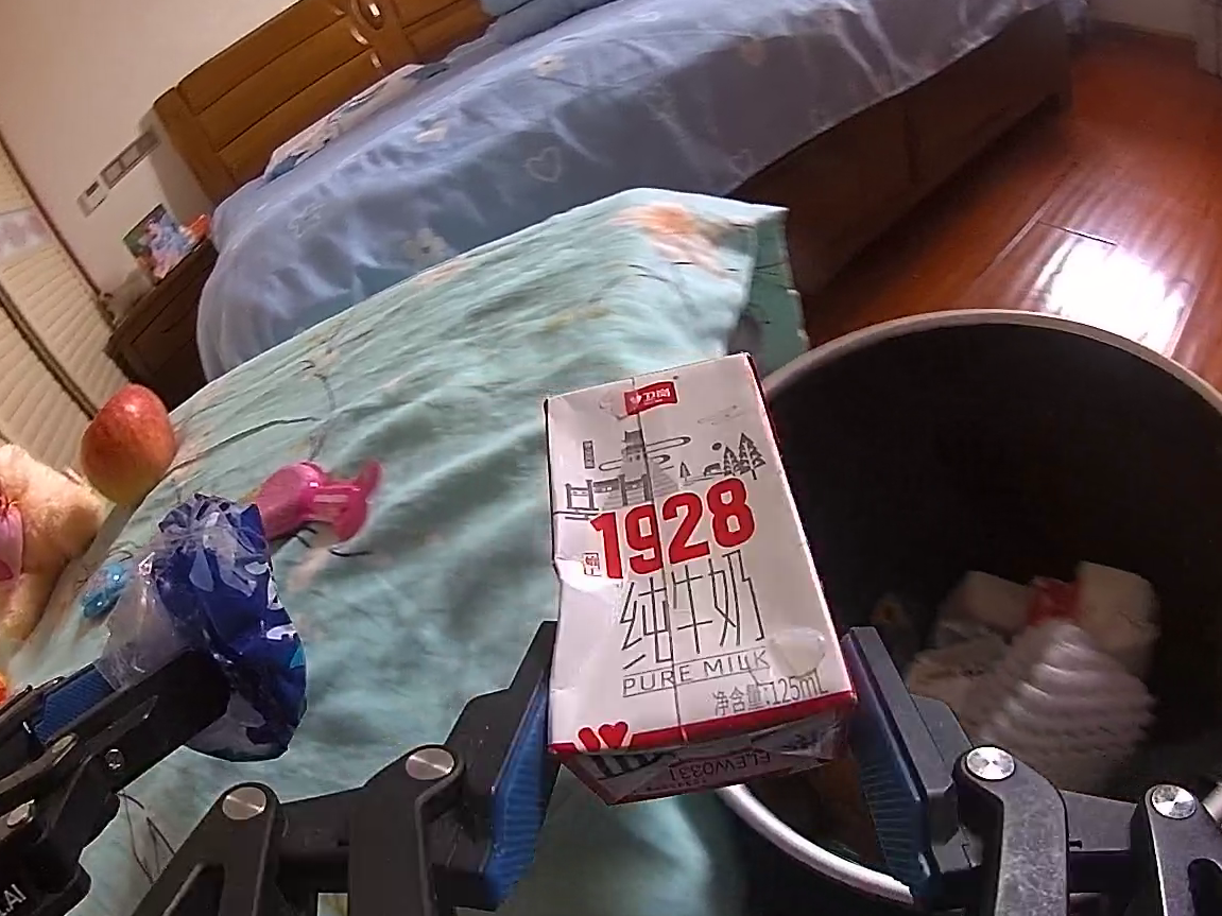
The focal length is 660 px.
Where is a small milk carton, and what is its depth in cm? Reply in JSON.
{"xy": [698, 659], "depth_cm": 9.7}
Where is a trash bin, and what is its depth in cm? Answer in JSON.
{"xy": [945, 444], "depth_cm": 26.3}
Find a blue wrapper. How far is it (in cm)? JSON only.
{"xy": [208, 587], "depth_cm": 11.5}
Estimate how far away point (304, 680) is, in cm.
13.2
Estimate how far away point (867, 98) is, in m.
0.811
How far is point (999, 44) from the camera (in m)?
0.983
